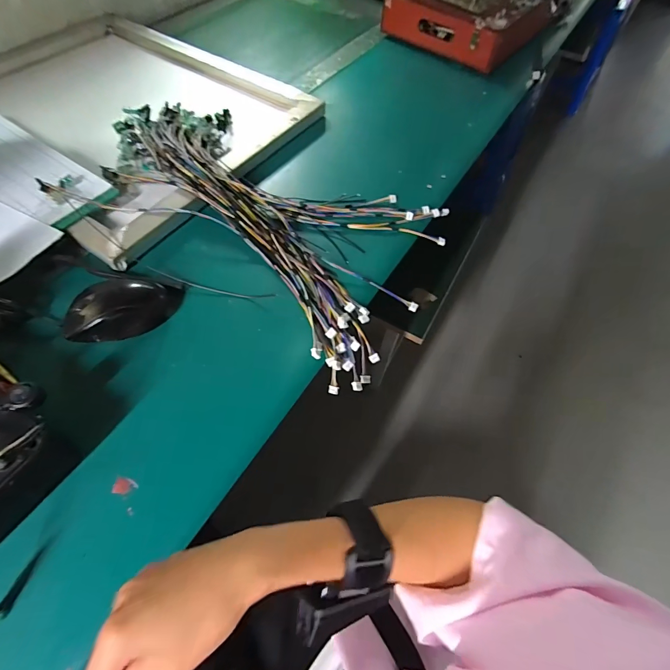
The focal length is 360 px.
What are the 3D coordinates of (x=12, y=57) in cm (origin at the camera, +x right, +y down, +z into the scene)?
(-56.1, -48.2, 61.7)

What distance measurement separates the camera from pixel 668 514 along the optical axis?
1.053 metres

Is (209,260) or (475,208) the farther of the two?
(475,208)

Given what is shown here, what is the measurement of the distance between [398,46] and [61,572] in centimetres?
96.9

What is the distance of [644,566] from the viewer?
103.8cm

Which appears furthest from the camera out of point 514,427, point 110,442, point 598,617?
point 514,427

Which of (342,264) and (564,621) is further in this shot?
(342,264)

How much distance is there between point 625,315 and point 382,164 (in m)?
1.309

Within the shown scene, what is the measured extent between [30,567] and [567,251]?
168.2 cm

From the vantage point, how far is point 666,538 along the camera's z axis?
1.031 m

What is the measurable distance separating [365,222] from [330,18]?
0.651m

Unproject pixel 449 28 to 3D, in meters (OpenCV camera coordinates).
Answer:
(0.220, -0.589, 0.683)

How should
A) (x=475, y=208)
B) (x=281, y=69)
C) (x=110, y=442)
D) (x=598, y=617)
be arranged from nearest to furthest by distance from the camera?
(x=598, y=617) < (x=110, y=442) < (x=281, y=69) < (x=475, y=208)

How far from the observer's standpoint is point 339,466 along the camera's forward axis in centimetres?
100.1

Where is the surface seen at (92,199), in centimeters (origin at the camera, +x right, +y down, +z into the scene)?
(-29.1, -16.2, 42.6)

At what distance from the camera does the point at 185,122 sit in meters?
0.493

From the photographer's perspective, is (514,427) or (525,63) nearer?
(525,63)

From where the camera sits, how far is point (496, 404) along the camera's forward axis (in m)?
1.097

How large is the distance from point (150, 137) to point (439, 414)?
99.6 cm

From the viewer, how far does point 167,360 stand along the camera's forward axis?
1.176 feet

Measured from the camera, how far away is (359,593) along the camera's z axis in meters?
0.259

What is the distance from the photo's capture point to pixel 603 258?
1442mm

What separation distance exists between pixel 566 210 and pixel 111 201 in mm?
1688
